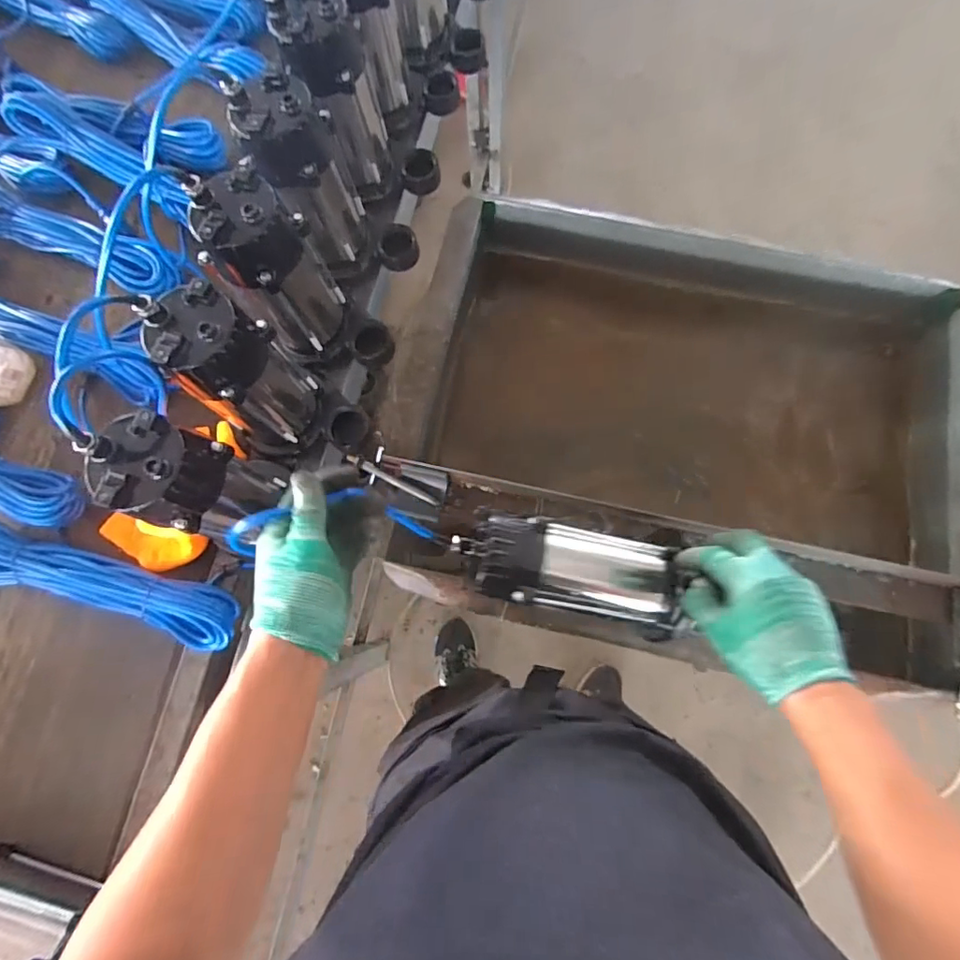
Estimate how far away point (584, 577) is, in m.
0.502
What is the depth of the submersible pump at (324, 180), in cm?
61.9
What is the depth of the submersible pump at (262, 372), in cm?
56.8
